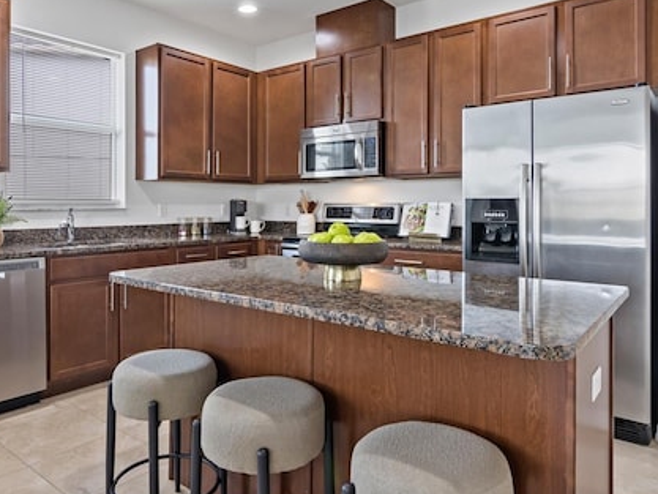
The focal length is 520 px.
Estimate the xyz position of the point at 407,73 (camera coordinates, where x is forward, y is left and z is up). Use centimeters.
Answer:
(400, -60, 133)

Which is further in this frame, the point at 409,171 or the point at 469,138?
the point at 409,171

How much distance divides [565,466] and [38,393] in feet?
9.63

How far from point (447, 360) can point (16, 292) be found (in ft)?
8.38

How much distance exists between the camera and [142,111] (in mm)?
4108

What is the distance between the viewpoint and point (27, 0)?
3.38 m

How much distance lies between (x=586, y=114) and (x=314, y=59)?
95.5 inches

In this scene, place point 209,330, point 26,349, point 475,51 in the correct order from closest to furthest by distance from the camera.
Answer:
point 209,330
point 26,349
point 475,51

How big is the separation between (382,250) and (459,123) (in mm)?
2312

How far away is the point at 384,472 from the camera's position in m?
1.20

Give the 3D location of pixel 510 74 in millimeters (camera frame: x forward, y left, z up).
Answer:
(3573, -1209, 1162)

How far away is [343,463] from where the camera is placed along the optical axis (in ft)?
5.56

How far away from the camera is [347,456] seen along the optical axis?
168cm

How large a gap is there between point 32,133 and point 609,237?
3731 mm

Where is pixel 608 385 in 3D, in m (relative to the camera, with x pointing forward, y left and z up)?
(1.75, -0.87, -0.43)

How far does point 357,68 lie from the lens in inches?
166

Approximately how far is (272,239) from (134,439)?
2.17 meters

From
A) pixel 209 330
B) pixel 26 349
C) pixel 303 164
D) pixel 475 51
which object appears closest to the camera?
pixel 209 330

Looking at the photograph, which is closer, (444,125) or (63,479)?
(63,479)

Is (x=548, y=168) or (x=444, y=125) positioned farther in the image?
(x=444, y=125)

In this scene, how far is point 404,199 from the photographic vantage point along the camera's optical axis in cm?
447

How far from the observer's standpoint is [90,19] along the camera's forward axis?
3.78 m

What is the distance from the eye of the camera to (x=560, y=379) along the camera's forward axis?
1289mm
